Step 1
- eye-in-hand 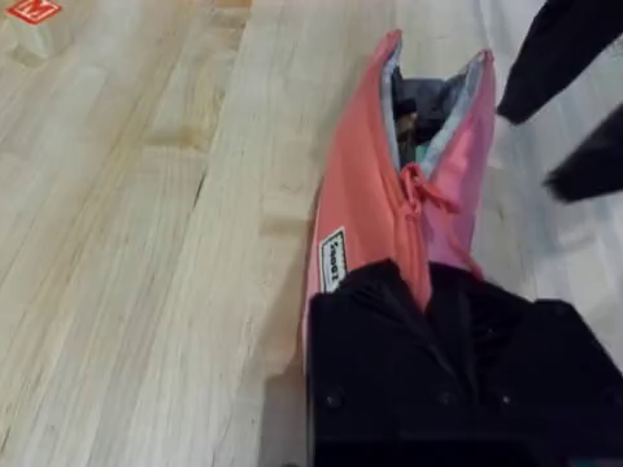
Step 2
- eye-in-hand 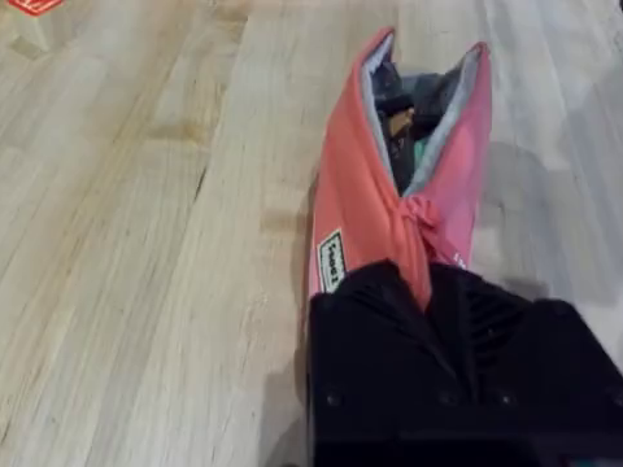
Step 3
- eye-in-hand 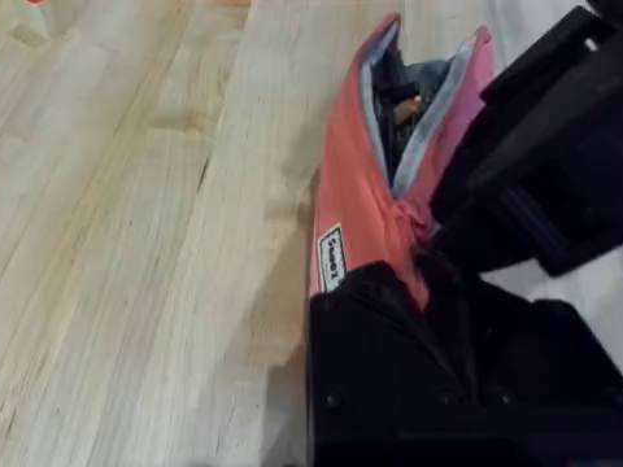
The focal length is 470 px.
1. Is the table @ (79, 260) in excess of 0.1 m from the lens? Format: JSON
{"value": true}
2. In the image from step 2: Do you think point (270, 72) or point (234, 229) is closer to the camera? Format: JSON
{"value": "point (234, 229)"}
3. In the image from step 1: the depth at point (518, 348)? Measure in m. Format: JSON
{"value_m": 0.119}
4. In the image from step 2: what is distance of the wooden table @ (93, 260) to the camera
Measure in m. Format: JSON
{"value_m": 0.272}
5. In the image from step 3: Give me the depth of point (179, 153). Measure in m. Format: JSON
{"value_m": 0.316}
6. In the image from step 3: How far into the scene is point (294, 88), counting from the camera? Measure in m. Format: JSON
{"value_m": 0.364}
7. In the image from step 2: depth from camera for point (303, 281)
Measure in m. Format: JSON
{"value_m": 0.285}
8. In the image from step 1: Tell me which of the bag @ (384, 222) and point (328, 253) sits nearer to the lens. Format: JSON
{"value": "bag @ (384, 222)"}
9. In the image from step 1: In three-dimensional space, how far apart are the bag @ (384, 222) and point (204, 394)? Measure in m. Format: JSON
{"value_m": 0.129}
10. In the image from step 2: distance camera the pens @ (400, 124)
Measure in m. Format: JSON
{"value_m": 0.293}
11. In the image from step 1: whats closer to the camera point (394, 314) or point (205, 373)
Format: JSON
{"value": "point (394, 314)"}
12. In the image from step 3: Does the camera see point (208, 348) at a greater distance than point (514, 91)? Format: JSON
{"value": true}
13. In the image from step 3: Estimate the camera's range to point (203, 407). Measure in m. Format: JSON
{"value_m": 0.234}
